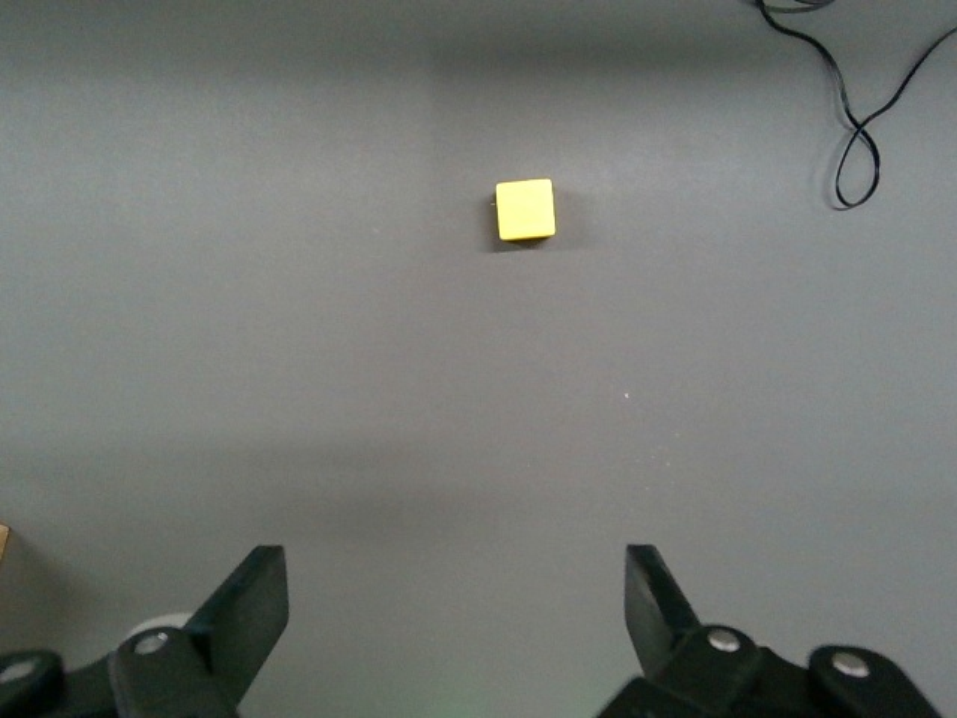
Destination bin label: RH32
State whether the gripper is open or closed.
The gripper is open.

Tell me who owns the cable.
Can't tell from the photo.

Tell me how wide the thing at (525,210) is. (Unit: inches) Round it.
2 in.

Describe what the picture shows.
A small yellow block sits on a plain grey surface between a black gripper's two fingers at the bottom and a looped black cable at the top right.

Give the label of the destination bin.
The destination bin label is RH32.

